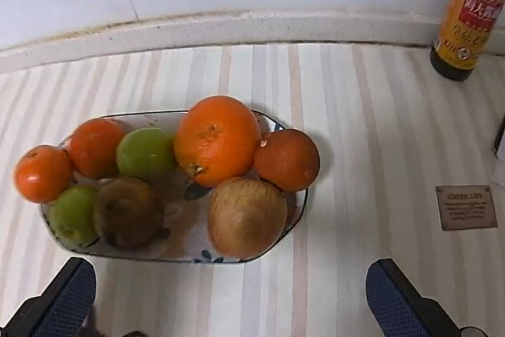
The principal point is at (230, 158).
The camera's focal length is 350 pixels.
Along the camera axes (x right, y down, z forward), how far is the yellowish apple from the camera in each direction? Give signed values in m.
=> 0.012, 0.038, 0.254
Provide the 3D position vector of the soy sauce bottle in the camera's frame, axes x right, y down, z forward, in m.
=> 0.259, -0.168, 0.280
